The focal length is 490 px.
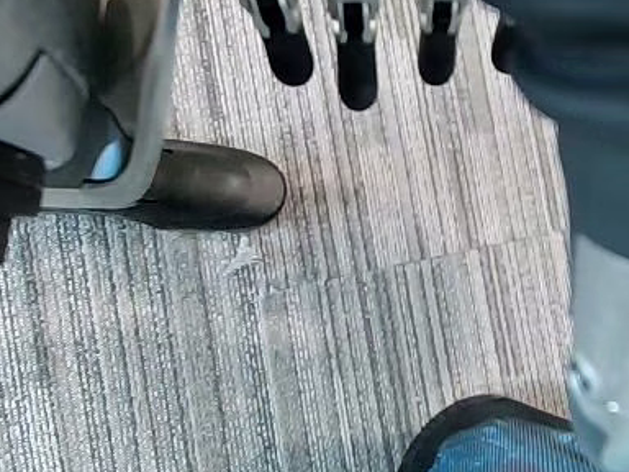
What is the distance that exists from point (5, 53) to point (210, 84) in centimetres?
34.6

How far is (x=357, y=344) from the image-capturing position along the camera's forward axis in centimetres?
43.4

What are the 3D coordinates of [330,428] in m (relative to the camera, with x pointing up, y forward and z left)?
(-0.157, 0.431, -0.016)

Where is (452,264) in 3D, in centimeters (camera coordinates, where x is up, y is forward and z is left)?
(-2.7, 44.6, -12.7)

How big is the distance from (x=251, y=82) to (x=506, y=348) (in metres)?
0.331

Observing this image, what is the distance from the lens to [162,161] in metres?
0.373

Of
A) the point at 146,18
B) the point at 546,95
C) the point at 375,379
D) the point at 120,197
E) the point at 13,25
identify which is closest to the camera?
the point at 546,95

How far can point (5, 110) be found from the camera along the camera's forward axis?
0.098 metres

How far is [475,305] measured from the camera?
0.447 meters

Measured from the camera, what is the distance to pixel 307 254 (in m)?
0.432

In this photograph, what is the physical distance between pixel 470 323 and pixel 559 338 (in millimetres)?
95

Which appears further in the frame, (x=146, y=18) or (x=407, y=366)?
(x=407, y=366)

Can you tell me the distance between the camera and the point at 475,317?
1.465 feet

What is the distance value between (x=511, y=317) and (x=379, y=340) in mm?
130

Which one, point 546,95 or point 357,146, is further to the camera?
point 357,146

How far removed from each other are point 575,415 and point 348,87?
4.88 inches

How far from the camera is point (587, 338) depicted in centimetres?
7.0

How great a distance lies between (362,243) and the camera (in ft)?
1.435

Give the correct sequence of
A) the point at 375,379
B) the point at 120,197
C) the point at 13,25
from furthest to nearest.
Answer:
the point at 375,379 > the point at 120,197 > the point at 13,25

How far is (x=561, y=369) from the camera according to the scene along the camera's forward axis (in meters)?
0.455

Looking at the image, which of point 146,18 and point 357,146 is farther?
point 357,146

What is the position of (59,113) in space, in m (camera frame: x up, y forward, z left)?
(0.026, 0.112, 0.051)

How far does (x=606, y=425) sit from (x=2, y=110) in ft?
0.391
